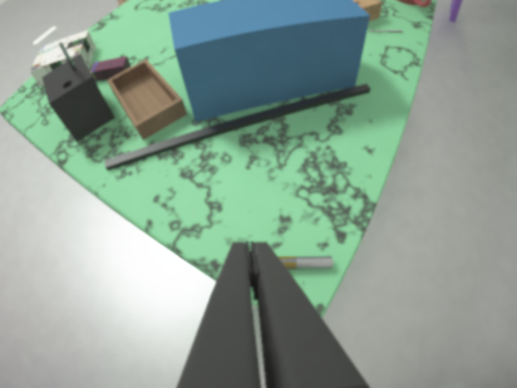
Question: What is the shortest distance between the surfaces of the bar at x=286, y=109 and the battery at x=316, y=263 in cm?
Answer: 13.7 centimetres

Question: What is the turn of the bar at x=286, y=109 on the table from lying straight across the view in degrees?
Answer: 19 degrees

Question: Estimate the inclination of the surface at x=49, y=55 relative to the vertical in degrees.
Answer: 89 degrees

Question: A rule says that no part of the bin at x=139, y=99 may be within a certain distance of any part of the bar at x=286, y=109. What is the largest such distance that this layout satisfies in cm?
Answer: 1.6 centimetres

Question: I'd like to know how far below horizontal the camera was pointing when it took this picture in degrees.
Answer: 61 degrees

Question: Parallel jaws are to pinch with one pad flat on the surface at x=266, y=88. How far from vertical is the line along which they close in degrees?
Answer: 90 degrees

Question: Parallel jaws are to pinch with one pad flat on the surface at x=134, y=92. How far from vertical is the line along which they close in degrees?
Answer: 0 degrees

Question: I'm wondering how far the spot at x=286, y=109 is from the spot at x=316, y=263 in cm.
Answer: 16.0 centimetres

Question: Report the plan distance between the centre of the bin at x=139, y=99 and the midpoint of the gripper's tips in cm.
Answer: 23.6 centimetres

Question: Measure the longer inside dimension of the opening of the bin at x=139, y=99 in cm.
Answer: 9.2 centimetres

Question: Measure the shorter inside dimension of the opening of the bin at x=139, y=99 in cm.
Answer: 4.7 centimetres

